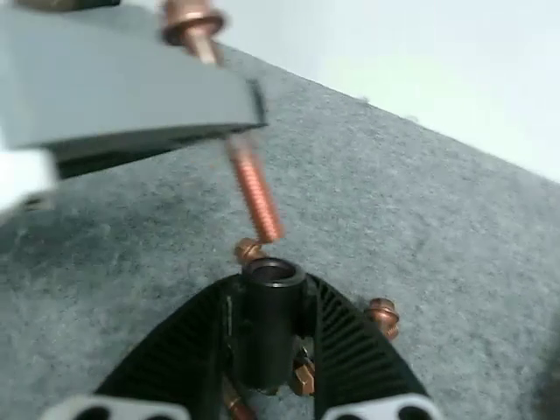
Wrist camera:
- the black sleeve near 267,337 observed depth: 12.1 centimeters.
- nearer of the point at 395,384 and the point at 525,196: The point at 395,384.
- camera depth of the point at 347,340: 9.6 centimeters.
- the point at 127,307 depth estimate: 22.4 centimeters.
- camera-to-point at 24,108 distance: 6.3 centimeters.
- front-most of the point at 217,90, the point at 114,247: The point at 217,90.
